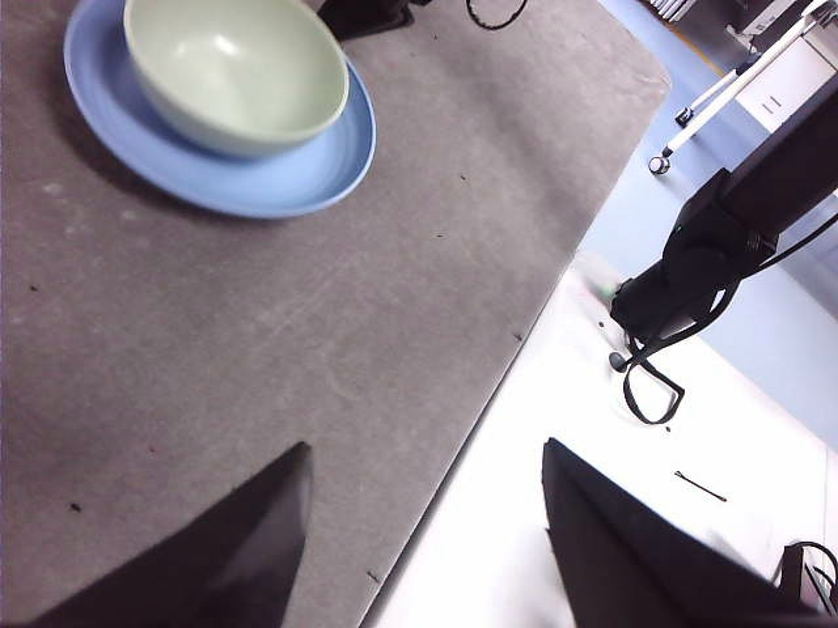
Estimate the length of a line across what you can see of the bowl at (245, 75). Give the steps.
Physical span ≈ 14.5 cm
Opposite edges: (138, 78), (348, 78)
Span in the image = 348 − 138 = 210 px
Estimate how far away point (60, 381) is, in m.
0.31
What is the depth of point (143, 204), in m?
0.38
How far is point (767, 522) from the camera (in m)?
0.53
